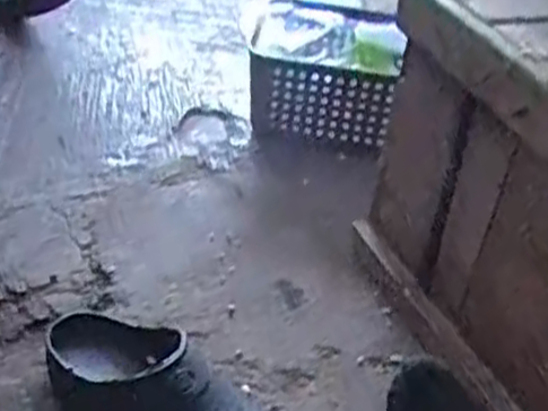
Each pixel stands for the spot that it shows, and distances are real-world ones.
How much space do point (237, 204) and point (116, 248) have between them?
156mm

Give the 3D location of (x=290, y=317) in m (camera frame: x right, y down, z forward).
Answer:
(0.016, 0.109, 0.830)

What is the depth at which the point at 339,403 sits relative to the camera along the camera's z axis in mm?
748

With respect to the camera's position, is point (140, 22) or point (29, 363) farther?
point (140, 22)

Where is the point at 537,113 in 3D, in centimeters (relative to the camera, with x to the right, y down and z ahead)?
(19.8, -6.9, 65.0)

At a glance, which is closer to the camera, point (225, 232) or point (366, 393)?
point (366, 393)

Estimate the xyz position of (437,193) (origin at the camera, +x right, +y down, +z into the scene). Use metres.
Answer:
(0.160, -0.012, 0.842)

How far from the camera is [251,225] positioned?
3.094 ft

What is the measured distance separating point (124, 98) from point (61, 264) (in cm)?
30.4

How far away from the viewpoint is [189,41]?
1306 millimetres

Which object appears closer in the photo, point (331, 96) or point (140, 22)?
point (331, 96)

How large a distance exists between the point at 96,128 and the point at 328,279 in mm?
380

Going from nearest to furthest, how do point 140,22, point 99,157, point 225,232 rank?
point 225,232 → point 99,157 → point 140,22

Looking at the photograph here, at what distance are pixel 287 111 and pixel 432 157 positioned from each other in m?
0.26

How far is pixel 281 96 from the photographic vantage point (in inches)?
40.79

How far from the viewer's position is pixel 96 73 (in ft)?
3.65

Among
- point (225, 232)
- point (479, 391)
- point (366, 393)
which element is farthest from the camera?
point (225, 232)

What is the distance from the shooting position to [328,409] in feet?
2.42

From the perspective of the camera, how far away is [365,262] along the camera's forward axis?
34.47 inches

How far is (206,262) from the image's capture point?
0.89 m

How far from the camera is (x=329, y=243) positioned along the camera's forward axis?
902mm

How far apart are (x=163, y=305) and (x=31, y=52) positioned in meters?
0.41

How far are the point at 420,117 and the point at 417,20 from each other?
111 mm
